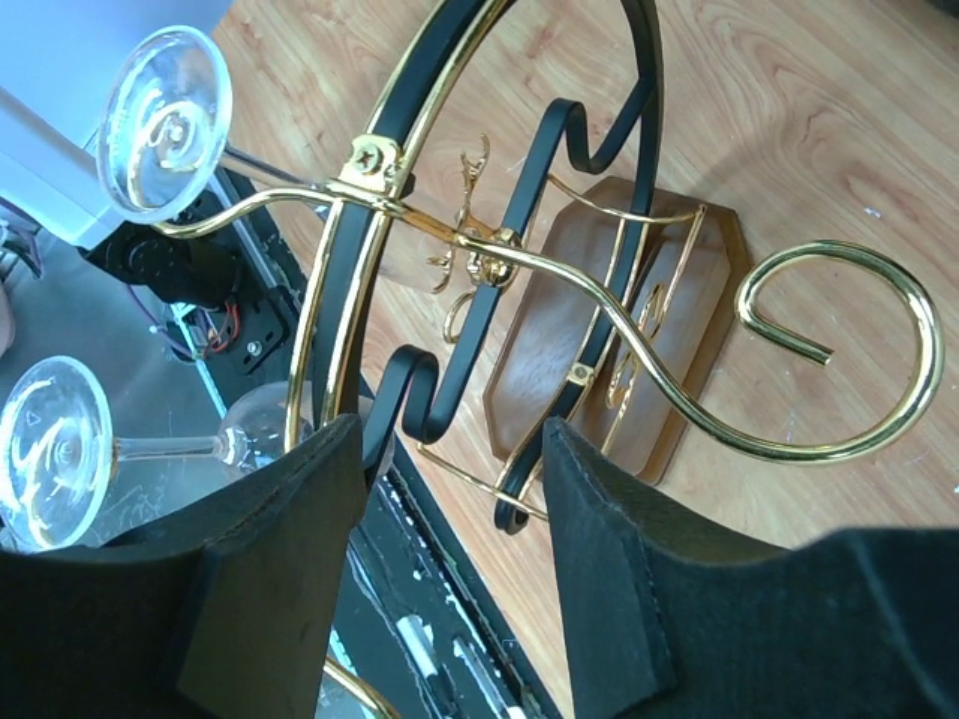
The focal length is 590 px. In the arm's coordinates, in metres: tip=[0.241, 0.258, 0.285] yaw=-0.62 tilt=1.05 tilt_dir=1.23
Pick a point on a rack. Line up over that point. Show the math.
Rack: at (495, 255)
Going straight down, the gripper lands at: (637, 427)
Offset right in the image ≈ 0.009 m (measured in the arm's xy plane; from this camera angle, the point appears left of the landing spot)
Offset up in the image ≈ 0.047 m
Image right, in the arm's axes = (cos(yaw), sin(yaw)) = (cos(-0.62), sin(-0.62)) = (0.814, -0.581)
Image up, in the arm's axes = (-sin(yaw), cos(yaw)) = (0.581, 0.814)
Move = offset right × image right + offset up × image up = 0.009 × (0.814, -0.581) + 0.047 × (0.581, 0.814) = (0.035, 0.033) m
New position = tip + move = (0.241, 0.258) + (0.035, 0.033) = (0.276, 0.291) m
Length of the move = √(0.035² + 0.033²) = 0.048 m
Lined up to begin with (within 0.02 m)? 0.048 ≥ 0.02, so no
